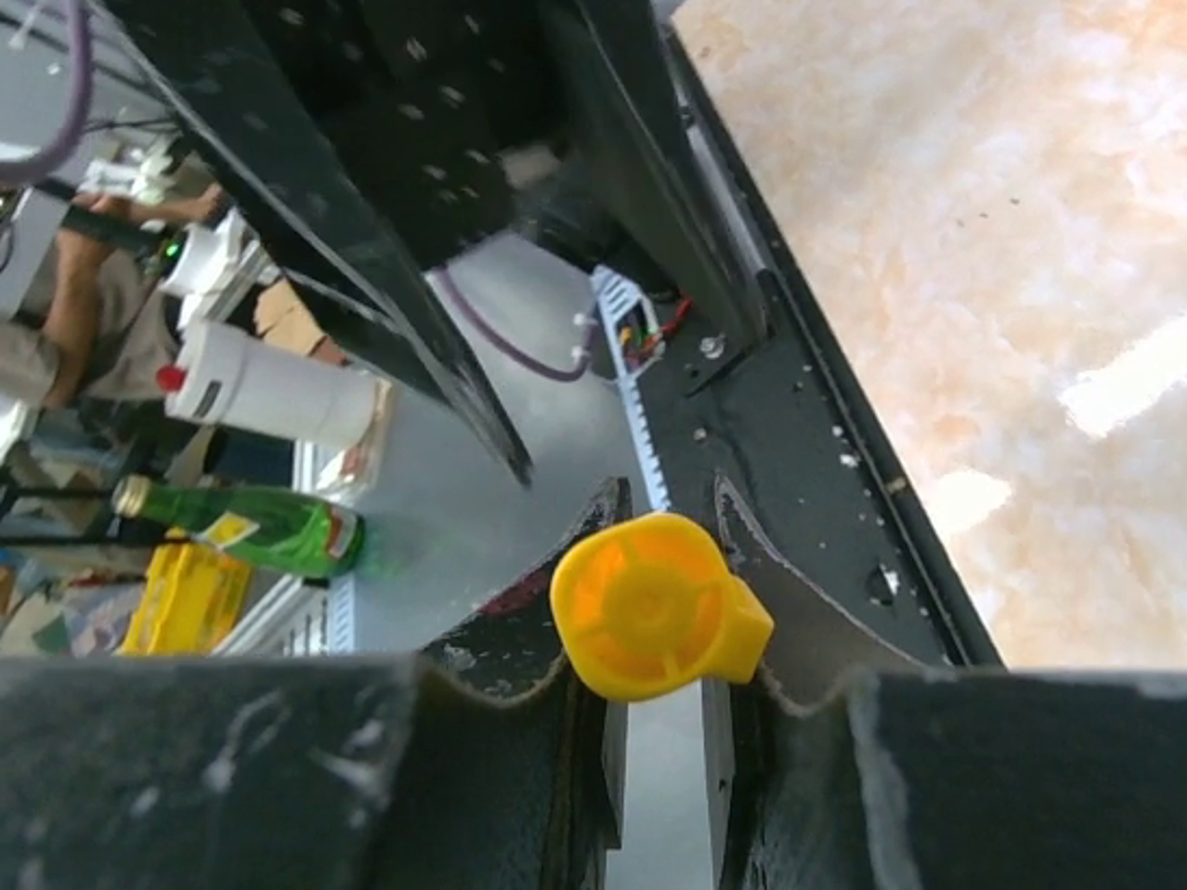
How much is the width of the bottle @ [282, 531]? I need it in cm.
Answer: approximately 5.5 centimeters
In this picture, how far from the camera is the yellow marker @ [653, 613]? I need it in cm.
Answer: approximately 7.8 centimeters
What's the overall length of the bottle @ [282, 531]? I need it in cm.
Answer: approximately 18.9 centimeters
